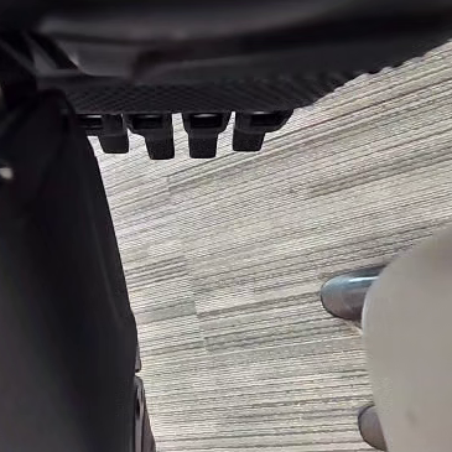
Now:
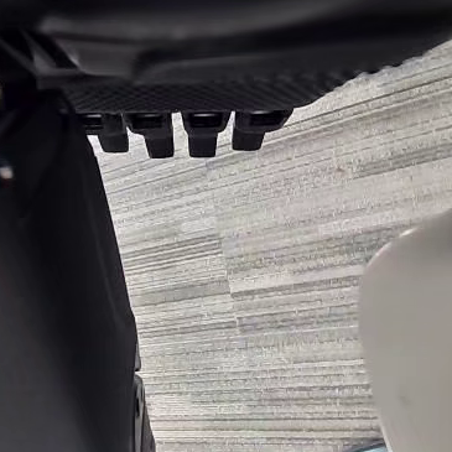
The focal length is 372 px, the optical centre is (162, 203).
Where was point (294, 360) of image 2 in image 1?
[258, 378]
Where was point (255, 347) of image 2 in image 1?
[222, 366]
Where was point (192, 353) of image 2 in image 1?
[163, 374]
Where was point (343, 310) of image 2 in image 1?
[301, 326]
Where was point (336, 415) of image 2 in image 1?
[299, 429]
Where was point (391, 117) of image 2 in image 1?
[336, 139]
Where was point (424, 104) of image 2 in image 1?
[364, 127]
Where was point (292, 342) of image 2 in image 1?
[256, 359]
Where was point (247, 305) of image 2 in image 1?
[212, 324]
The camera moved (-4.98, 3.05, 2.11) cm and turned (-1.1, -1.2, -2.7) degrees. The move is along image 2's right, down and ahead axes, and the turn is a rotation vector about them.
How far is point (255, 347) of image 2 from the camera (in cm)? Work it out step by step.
In image 1: (222, 366)
Lens distortion: small
Without the rotation = (222, 366) rotated by (1.1, 1.2, 2.7) degrees = (222, 361)
Parallax in x = 222 - 255 = -33 px
Pixels from centre = 222 - 162 = 60 px
Depth = (focal length * move right - pixels from centre * move ahead) / parallax = (372 * (-4.98) - 60 * 2.11) / (-33) = (-1852.56 - 126.6) / (-33) = -1979.16 / (-33) = 60.0 cm
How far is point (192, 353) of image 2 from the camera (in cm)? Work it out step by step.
In image 1: (163, 374)
Lens distortion: small
Without the rotation = (163, 374) rotated by (1.1, 1.2, 2.7) degrees = (163, 365)
Parallax in x = 163 - 192 = -29 px
Pixels from centre = 163 - 162 = 1 px
Depth = (focal length * move right - pixels from centre * move ahead) / parallax = (372 * (-4.98) - 1 * 2.11) / (-29) = (-1852.56 - 2.11) / (-29) = -1854.67 / (-29) = 64.0 cm
